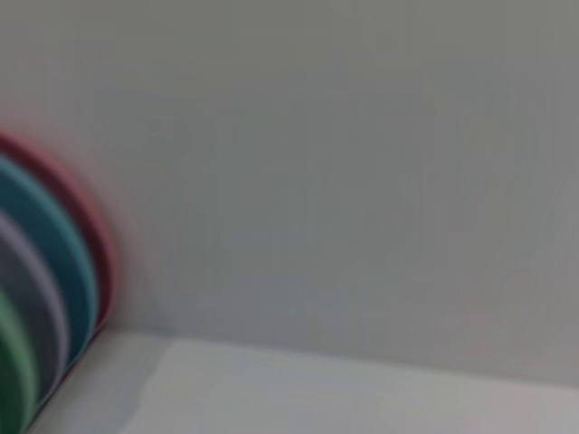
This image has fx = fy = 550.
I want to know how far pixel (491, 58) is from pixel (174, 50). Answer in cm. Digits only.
17.2
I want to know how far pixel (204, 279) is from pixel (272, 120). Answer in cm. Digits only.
13.0
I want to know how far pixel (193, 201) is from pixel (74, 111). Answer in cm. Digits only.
9.2
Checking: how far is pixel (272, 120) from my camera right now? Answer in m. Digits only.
0.321
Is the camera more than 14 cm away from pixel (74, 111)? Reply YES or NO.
YES.
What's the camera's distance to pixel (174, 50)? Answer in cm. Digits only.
31.4
